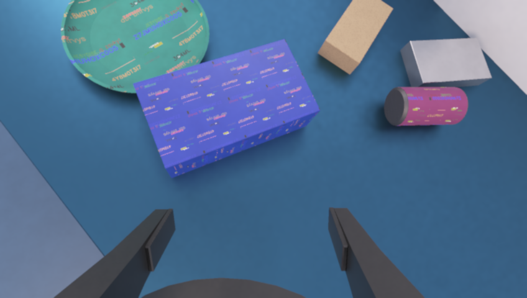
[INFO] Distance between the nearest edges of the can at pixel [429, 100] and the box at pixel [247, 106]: 0.15 m
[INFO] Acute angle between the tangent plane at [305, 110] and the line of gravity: 90°
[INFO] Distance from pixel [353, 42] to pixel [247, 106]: 0.25 m
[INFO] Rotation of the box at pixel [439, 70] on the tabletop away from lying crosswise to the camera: 9°
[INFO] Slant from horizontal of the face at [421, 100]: 7°
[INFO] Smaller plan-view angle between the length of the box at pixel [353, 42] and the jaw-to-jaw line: 57°
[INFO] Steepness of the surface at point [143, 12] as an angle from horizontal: 0°
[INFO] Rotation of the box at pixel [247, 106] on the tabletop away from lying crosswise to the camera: 24°
